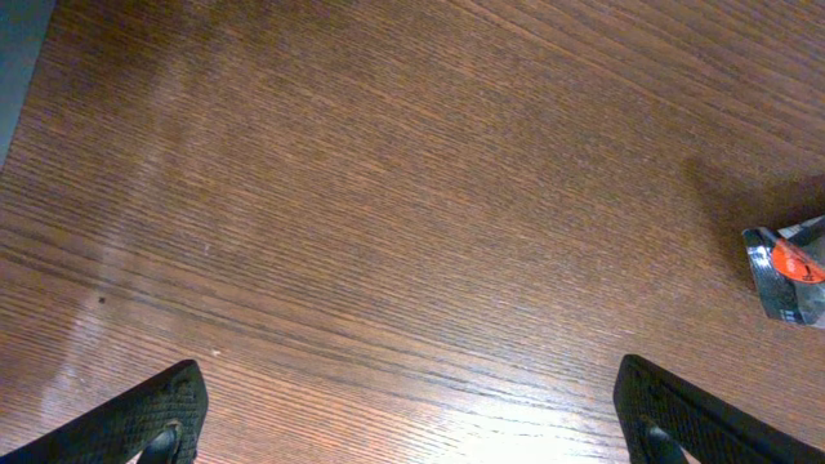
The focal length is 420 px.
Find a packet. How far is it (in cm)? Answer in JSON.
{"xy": [786, 251], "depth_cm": 18.2}
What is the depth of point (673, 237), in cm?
19.2
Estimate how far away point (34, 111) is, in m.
0.165
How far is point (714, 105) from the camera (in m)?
0.185
